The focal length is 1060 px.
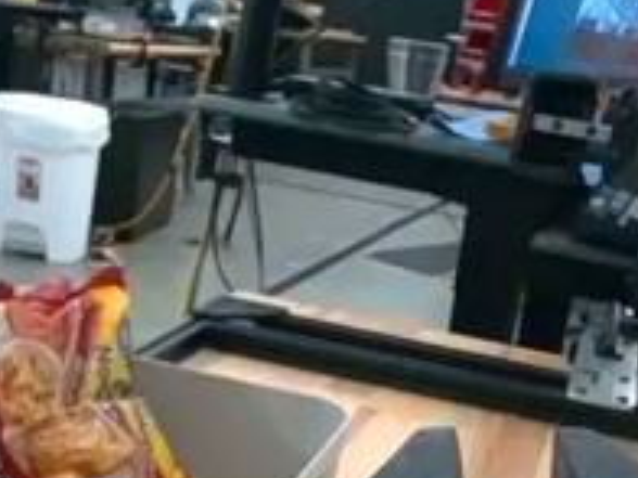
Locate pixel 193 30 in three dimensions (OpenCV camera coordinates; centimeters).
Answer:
(-60.2, -102.7, 535.8)

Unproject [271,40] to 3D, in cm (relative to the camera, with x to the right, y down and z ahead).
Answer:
(-5.4, -24.5, 133.4)

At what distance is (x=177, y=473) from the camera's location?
1.599 ft

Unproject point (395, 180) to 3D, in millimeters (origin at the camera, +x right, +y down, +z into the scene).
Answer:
(91, -67, 1216)

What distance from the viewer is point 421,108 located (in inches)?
52.33

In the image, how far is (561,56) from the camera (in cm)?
111.7

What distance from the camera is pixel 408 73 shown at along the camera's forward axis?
1.525 m

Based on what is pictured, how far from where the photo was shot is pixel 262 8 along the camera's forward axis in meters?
1.318

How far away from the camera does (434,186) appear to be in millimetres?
1197

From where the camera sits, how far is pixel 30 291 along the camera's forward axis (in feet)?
1.483

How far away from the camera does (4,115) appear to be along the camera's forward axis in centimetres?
458.2

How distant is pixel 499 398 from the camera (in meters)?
0.770
